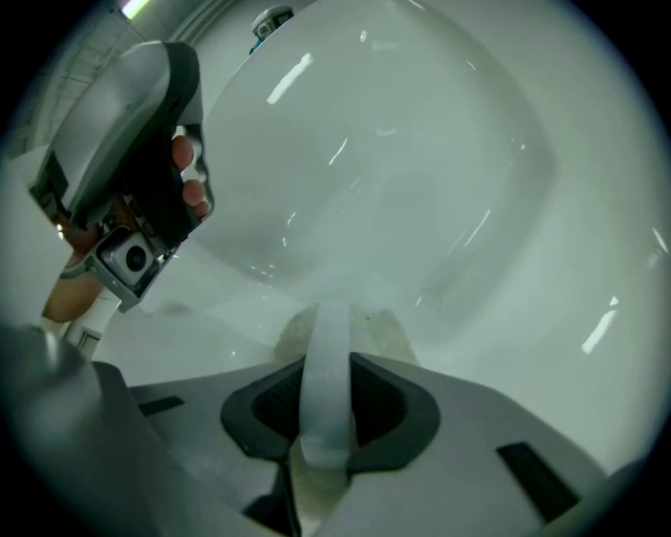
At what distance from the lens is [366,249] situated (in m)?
0.230

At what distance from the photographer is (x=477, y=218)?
202 millimetres

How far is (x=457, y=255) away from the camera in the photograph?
22.1cm

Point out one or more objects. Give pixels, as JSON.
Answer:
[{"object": "cloth", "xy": [390, 335]}]

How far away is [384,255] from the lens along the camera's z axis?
0.760ft

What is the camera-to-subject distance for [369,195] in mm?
210

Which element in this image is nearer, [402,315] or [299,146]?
[299,146]

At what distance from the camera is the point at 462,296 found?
21.9 cm

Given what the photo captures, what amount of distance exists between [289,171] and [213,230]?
148mm

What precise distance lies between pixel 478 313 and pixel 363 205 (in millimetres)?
251

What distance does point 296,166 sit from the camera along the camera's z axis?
0.195 metres

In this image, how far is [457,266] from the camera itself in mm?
223

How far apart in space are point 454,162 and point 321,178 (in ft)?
0.708

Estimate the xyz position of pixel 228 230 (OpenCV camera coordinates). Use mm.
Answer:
(-165, -67, 210)

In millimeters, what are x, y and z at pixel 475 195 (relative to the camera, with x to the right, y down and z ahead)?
(233, -130, 196)

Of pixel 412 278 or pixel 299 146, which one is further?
pixel 412 278

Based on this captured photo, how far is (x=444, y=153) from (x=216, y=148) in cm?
34.5
